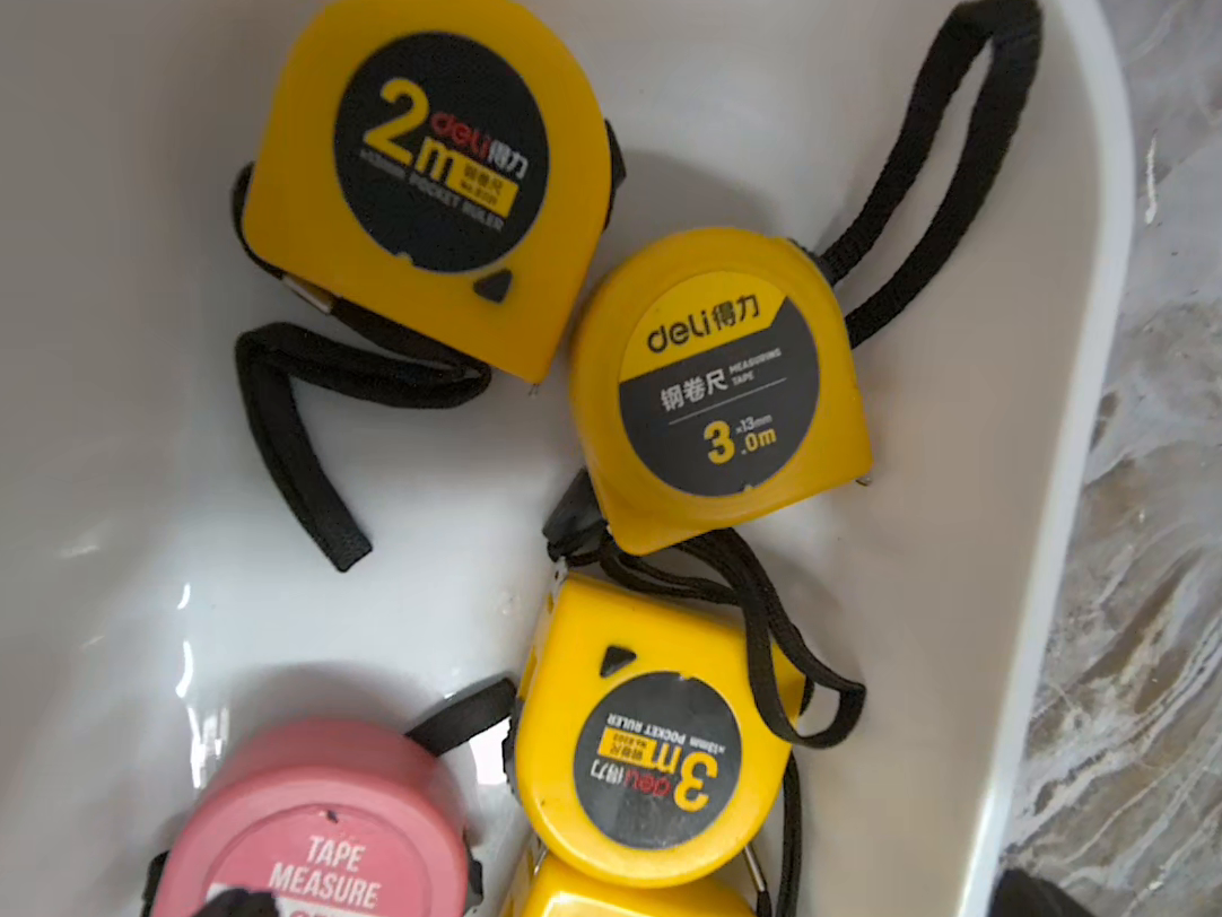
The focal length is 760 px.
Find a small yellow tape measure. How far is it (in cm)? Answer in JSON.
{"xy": [714, 391], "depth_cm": 14.3}
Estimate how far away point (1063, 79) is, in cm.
10.9
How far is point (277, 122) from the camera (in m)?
0.12
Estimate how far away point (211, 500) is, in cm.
15.7
